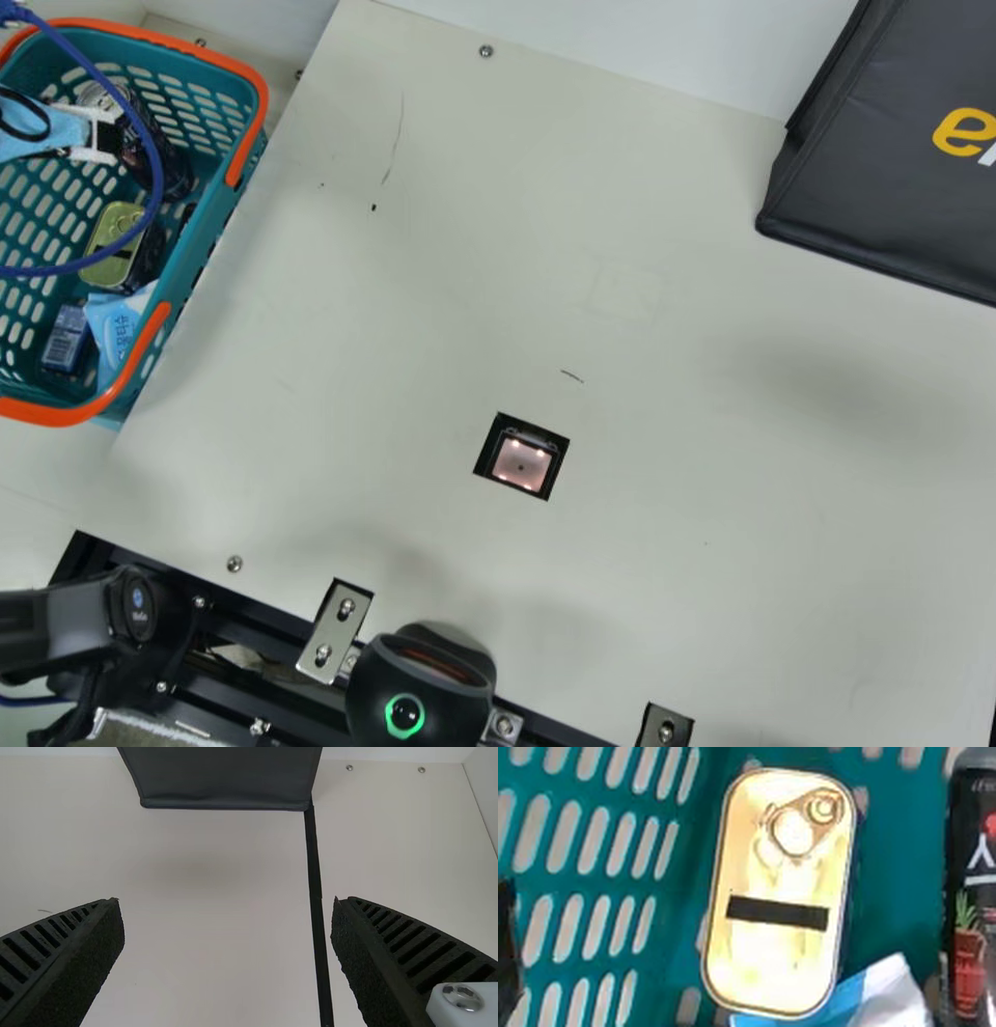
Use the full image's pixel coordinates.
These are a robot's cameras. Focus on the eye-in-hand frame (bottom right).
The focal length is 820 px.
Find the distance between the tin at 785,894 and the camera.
Approximately 33.5 centimetres.
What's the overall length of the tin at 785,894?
About 10.0 centimetres, I think.
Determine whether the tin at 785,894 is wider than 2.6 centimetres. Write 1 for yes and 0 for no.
1
